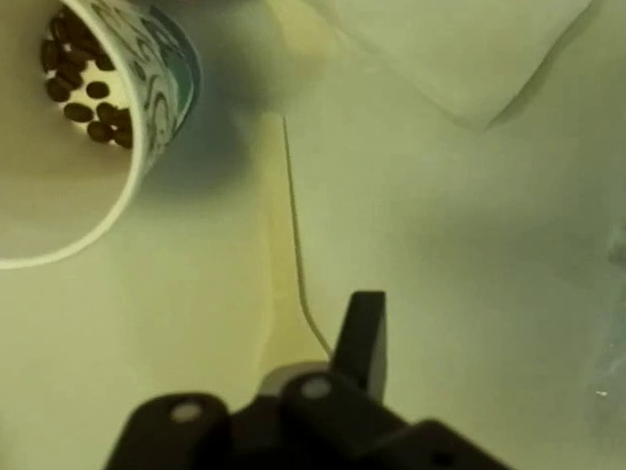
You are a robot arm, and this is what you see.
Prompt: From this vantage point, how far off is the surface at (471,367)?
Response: 33.8 centimeters

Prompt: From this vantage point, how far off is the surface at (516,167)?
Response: 30.6 centimeters

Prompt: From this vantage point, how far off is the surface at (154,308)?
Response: 35.2 centimeters

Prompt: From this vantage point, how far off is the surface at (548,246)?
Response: 31.4 centimeters

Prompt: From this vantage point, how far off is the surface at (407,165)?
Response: 31.3 centimeters

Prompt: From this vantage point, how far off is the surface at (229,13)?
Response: 30.4 centimeters

